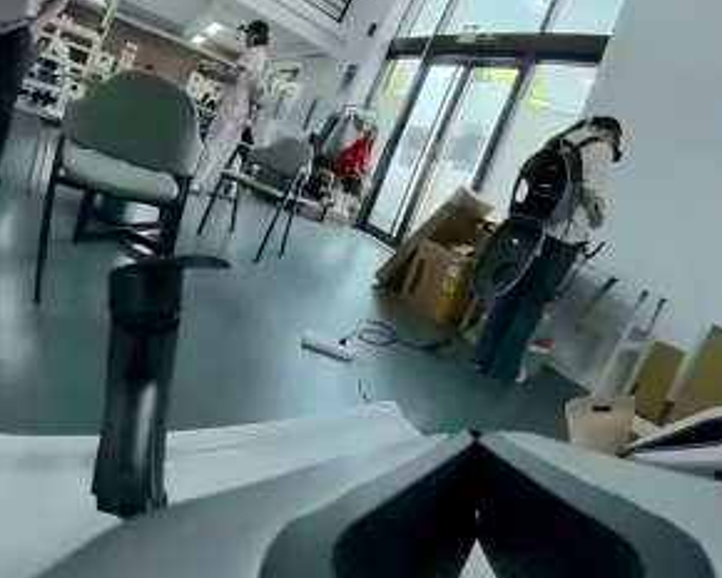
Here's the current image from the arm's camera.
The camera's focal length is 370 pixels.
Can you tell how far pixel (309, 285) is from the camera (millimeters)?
2345 millimeters

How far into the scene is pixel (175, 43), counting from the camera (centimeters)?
656.0 centimeters

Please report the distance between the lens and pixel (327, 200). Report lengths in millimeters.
4546 millimeters

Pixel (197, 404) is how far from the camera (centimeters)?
109.3 centimeters

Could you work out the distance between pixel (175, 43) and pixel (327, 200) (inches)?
212.0 inches

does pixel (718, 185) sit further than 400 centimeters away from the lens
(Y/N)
N

